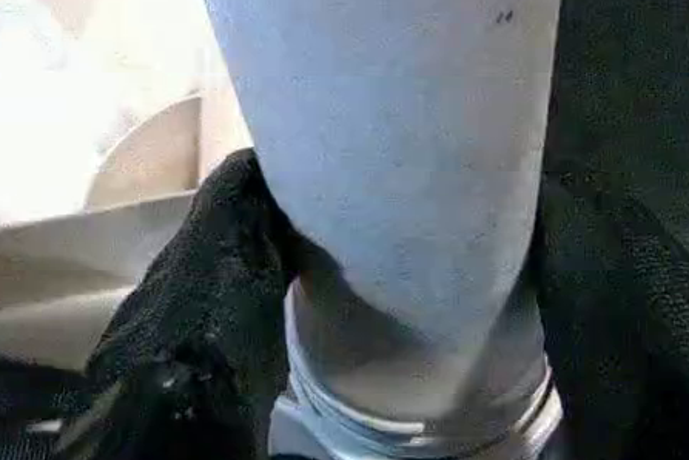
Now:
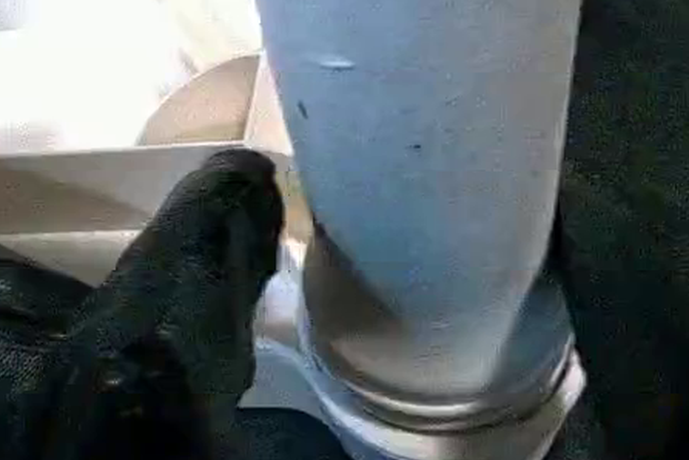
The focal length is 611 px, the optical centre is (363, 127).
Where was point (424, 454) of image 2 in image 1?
out of view
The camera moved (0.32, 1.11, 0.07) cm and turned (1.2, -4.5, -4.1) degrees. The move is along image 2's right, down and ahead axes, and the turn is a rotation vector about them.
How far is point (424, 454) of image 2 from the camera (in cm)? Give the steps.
Same point in image 1: out of view, so can't triangulate
Depth ≈ 10.3 cm
